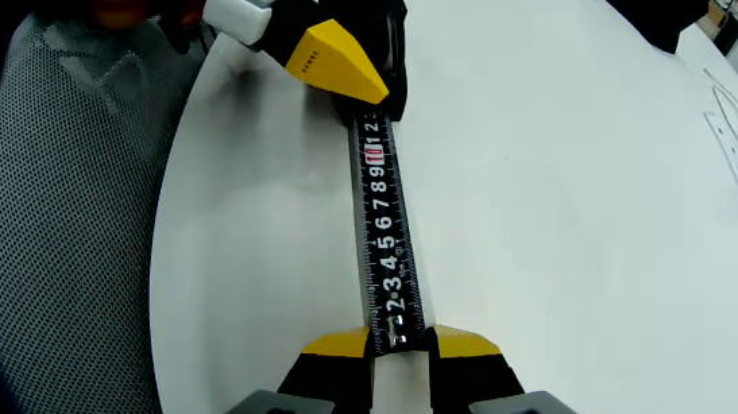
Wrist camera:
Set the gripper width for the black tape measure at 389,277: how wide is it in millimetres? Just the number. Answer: 23
